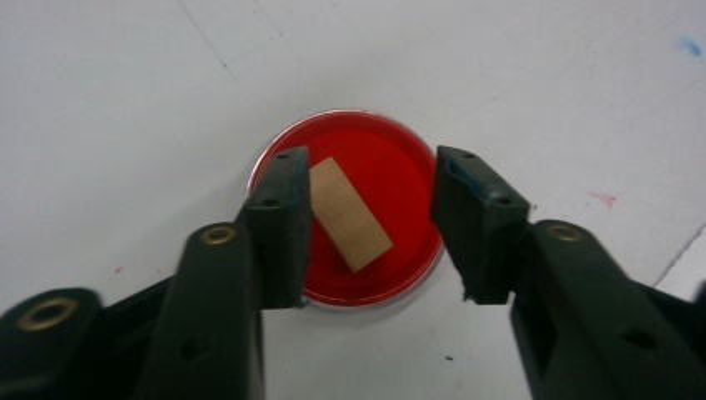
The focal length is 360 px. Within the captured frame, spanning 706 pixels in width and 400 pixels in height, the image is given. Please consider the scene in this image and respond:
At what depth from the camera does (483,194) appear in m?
0.081

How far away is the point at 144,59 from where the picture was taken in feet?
0.538

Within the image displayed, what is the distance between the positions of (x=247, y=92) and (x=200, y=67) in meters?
0.025

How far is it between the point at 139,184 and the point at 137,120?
2.9 cm

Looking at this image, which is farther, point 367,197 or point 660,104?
point 660,104

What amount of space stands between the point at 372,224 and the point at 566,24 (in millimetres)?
152

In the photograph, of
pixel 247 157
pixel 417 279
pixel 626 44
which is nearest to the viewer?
pixel 417 279

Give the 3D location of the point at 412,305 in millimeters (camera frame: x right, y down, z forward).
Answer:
(24, 43, 146)

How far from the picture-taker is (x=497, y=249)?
8.0 cm

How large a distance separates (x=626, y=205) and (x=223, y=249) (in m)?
0.172

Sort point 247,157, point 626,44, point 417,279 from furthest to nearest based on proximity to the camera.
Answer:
point 626,44, point 247,157, point 417,279

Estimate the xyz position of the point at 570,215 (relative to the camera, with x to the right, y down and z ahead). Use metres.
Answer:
(0.095, 0.007, 0.157)

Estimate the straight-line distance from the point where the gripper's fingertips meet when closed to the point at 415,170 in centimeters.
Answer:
4.3

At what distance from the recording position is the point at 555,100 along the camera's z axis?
169 mm

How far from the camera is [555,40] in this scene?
17.6 cm

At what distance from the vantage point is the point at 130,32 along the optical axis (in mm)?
167

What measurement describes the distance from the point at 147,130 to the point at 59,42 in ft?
0.202

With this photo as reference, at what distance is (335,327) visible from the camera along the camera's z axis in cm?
14.2

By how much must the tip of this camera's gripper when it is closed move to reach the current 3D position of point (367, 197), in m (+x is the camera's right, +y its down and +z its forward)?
(0.001, 0.004, 0.034)

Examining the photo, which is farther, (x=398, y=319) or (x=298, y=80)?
(x=298, y=80)

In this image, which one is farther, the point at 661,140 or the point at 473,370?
the point at 661,140

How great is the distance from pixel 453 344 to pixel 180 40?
18.0 cm

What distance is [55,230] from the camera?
0.145 m

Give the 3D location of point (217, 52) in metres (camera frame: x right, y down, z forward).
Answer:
(-0.063, -0.068, 0.166)

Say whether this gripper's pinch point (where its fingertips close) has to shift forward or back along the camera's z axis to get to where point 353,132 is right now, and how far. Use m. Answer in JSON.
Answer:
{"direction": "forward", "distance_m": 0.040}

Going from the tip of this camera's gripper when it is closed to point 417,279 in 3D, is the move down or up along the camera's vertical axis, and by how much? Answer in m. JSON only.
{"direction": "down", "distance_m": 0.034}

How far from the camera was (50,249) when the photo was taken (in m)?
0.143
